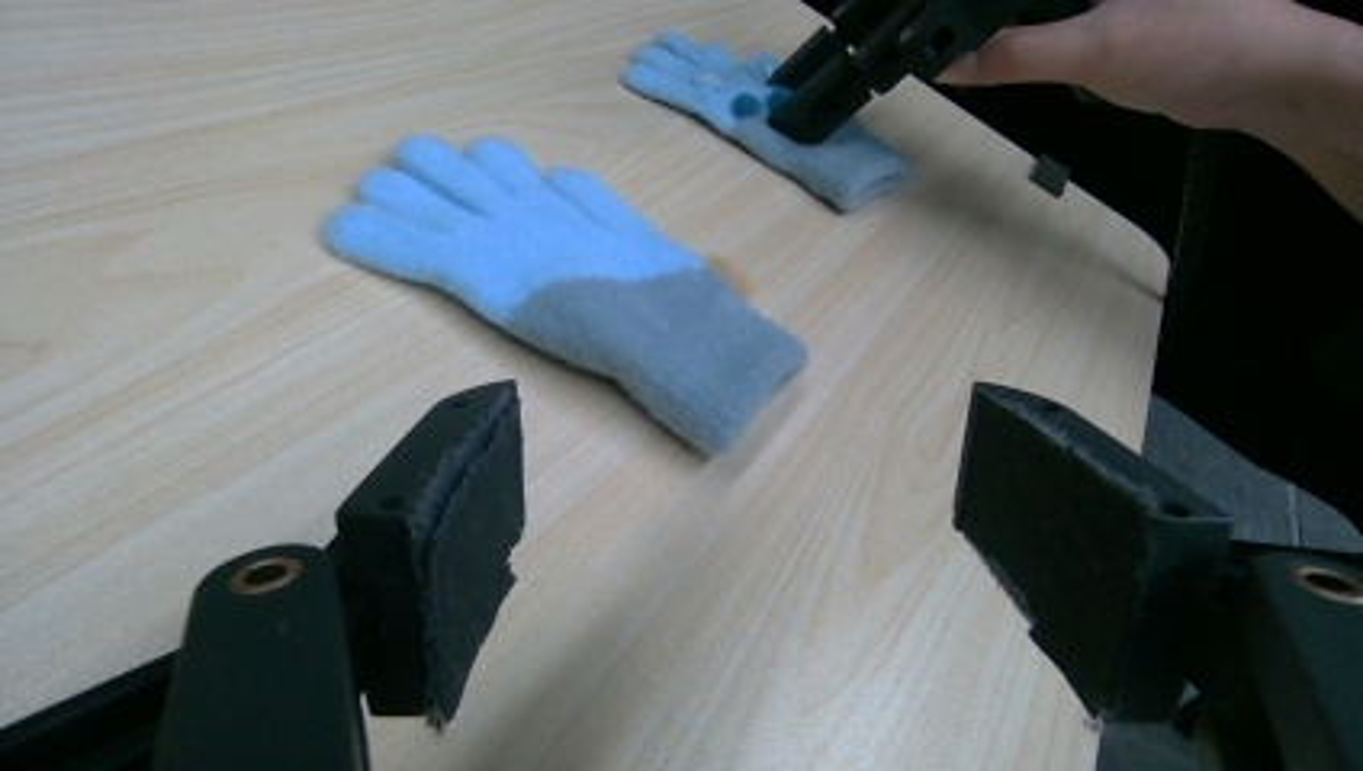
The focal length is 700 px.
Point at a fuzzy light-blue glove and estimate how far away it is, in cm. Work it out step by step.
Position in the image: (519, 236)
Opposite edges: (380, 169), (779, 385)
Size in the image = √((779 − 380)² + (385 − 169)²) = 454 px
True size ≈ 13.1 cm
Distance = focal length × true size ÷ size in the image = 700 × 13.1 ÷ 454 = 20.2 cm
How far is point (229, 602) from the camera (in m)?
0.061
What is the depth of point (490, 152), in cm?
22.4
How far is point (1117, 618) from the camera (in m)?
0.071
